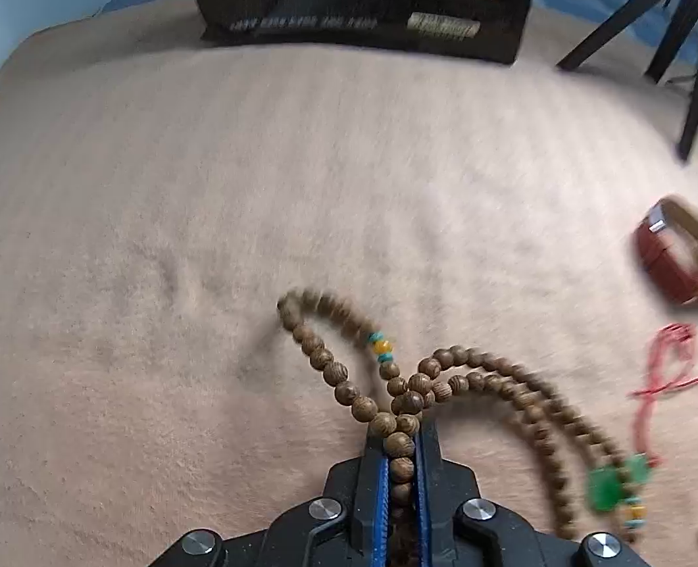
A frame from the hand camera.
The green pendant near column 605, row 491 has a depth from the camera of 11.0 cm.
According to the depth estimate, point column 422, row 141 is 19.9 cm from the camera.
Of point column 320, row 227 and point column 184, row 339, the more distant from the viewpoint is point column 320, row 227.
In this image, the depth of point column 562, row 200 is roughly 18.1 cm.
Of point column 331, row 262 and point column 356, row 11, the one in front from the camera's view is point column 331, row 262.
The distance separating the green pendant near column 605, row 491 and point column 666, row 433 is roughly 4.3 cm.
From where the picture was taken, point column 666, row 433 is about 12.0 cm away.
